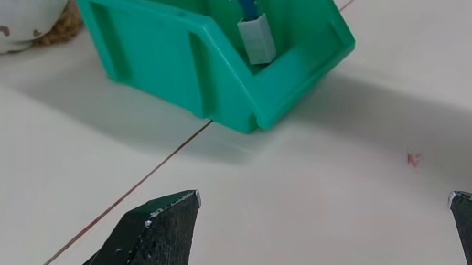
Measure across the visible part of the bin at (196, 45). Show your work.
Actual size: about 19.3 cm
Edge pixels: (94, 45), (354, 45)
Apparent size = 354 - 94 = 260 px
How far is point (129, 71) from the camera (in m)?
0.275
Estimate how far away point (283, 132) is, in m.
0.250
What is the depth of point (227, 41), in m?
0.199
